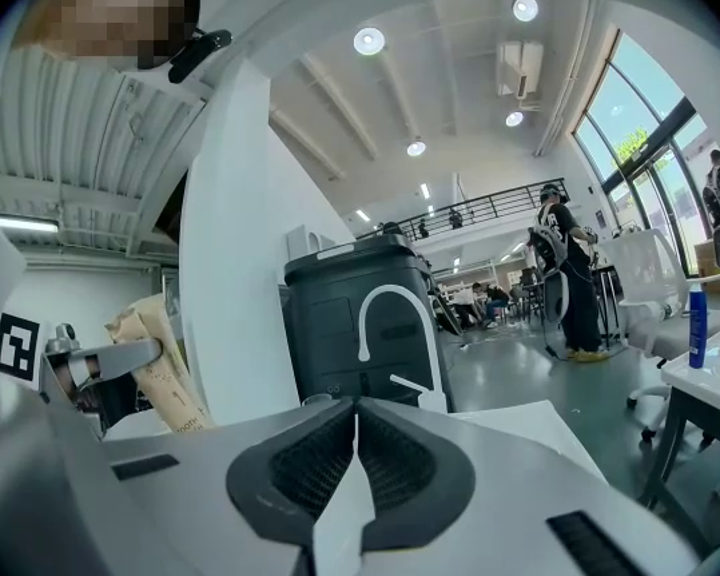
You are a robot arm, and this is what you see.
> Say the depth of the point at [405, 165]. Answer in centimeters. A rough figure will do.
Maybe 532 cm.
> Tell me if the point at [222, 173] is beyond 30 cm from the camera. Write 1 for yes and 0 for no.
1
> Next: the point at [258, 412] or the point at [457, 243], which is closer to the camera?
The point at [258, 412].
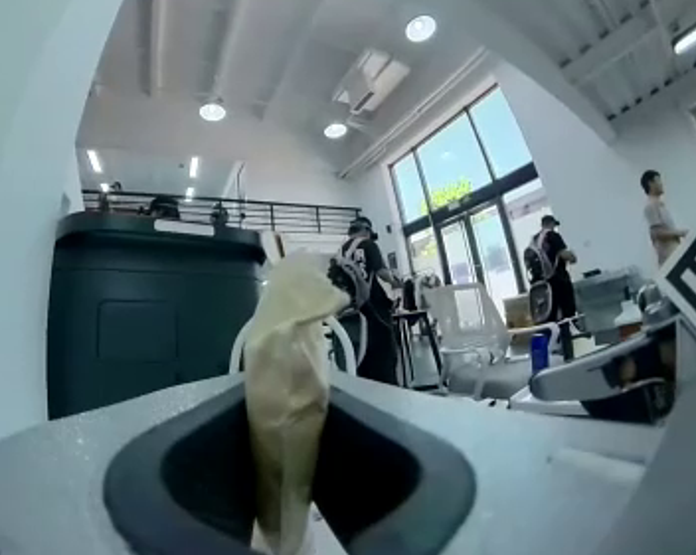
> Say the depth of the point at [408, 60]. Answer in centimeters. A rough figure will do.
Maybe 481 cm.
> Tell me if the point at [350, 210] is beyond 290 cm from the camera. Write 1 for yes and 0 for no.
1
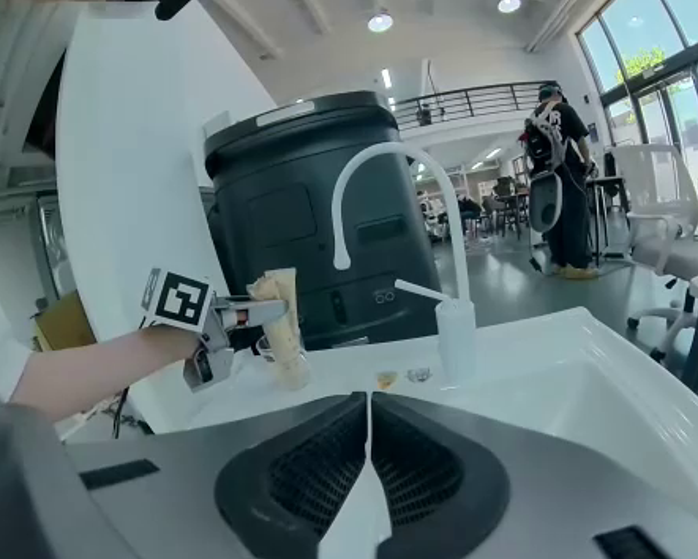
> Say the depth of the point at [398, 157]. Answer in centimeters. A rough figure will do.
Maybe 56 cm.
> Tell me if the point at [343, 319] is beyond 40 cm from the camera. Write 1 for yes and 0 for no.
1
